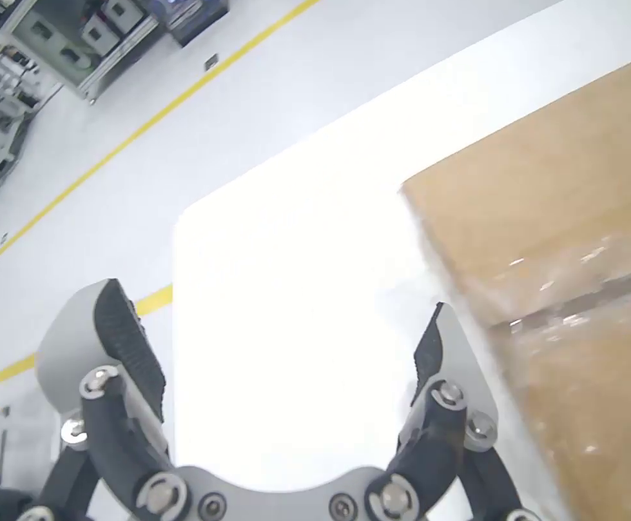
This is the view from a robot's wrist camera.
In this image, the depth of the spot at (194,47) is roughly 2.2 m.
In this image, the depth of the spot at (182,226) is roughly 0.6 m.
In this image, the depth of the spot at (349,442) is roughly 0.3 m.
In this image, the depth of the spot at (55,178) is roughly 2.5 m.
